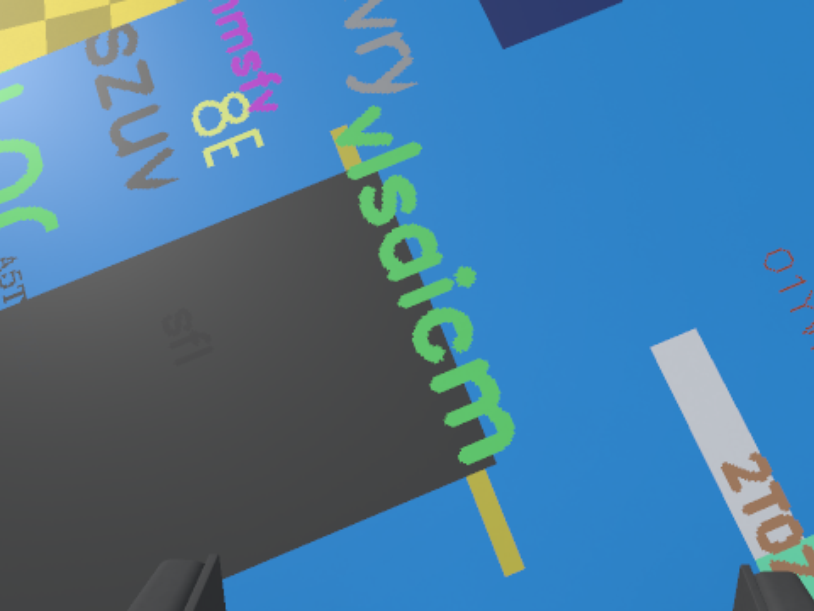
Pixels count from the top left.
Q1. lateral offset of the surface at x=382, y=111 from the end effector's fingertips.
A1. 2 cm to the left

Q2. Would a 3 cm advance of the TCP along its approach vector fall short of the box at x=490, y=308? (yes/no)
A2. yes

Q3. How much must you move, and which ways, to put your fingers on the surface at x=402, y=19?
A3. 1 cm to the left, 6 cm up and 8 cm forward

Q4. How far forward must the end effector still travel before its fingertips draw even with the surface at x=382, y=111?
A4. 7 cm

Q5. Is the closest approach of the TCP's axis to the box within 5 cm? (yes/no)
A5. yes

